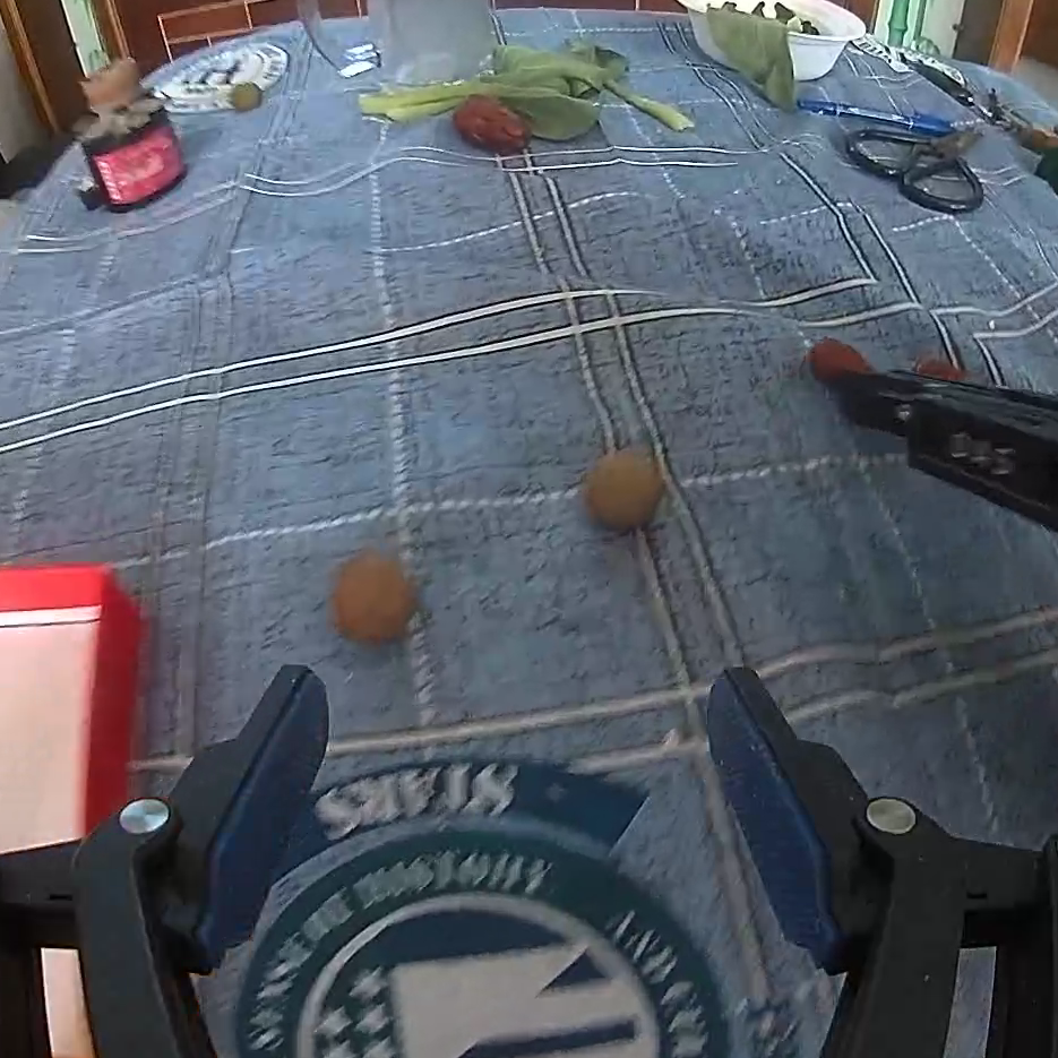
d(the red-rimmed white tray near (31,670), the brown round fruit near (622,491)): 0.196 m
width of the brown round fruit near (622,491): 0.023 m
